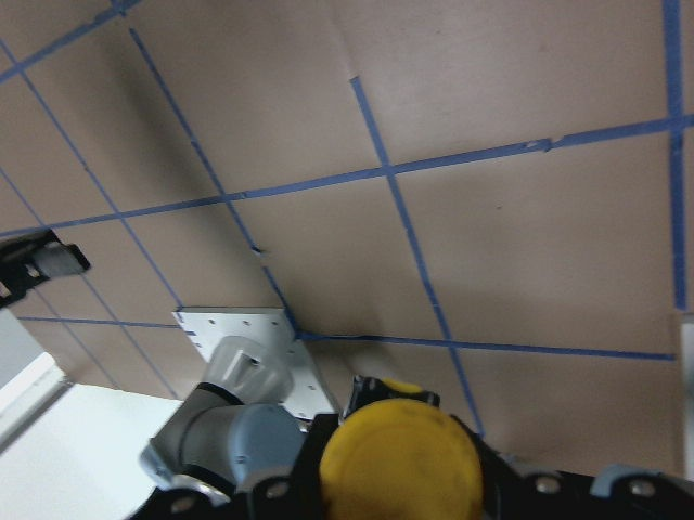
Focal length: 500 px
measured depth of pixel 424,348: 67.2 centimetres
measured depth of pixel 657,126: 38.8 centimetres
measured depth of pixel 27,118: 73.4 centimetres
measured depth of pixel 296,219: 62.5 centimetres
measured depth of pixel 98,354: 120.3 centimetres
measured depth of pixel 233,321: 79.9 centimetres
